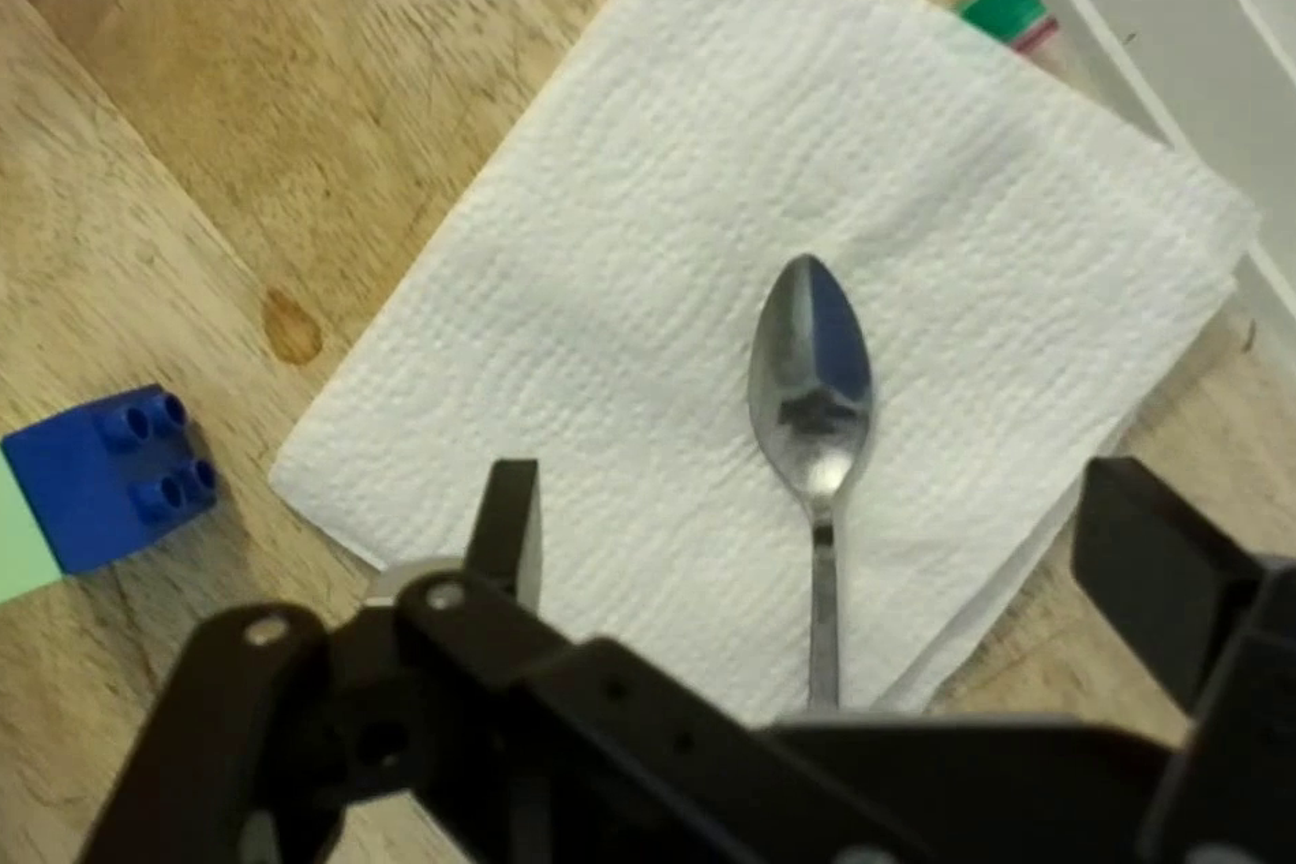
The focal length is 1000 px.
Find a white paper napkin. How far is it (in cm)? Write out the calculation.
Position in the image: (620, 277)
Opposite edges: (494, 155), (1045, 547)
Apparent size = sqrt((1045 - 494)**2 + (547 - 155)**2) = 676 px
Physical size ~ 14.8 cm
Distance = focal length * physical size / apparent size = 1000 * 14.8 / 676 = 21.9 cm
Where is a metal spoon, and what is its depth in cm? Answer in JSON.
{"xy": [813, 386], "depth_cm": 20.6}
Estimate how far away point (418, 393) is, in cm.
22.5
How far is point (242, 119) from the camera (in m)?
0.22
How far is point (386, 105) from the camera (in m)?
0.22
